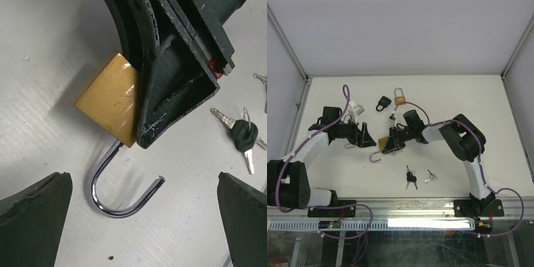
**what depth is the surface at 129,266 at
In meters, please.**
about 0.254 m

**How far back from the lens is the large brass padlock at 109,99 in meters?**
about 0.205 m

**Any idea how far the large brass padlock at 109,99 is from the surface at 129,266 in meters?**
about 0.162 m

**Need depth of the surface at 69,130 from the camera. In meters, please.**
about 0.230 m

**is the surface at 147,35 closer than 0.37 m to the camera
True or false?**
true

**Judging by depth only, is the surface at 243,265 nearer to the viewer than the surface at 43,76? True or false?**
true

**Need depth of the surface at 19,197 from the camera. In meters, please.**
about 0.103 m

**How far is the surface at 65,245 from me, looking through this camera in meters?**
about 0.224 m

